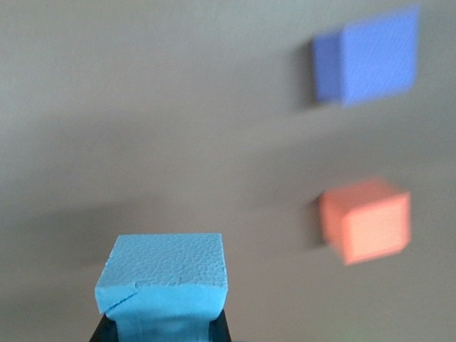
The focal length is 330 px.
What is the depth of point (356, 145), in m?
0.364
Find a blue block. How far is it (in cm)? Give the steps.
Pixel: (364, 59)
Edges: (360, 21), (378, 98)
Size in the image = √((378 - 360)² + (98 - 21)²) = 79 px
Actual size ≈ 6.5 cm
Depth = focal length × actual size / size in the image = 330 × 6.5 / 79 = 27.2 cm
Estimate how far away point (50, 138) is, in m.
0.343
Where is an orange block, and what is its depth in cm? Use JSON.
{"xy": [366, 214], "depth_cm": 33.2}
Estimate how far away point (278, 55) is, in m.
0.323
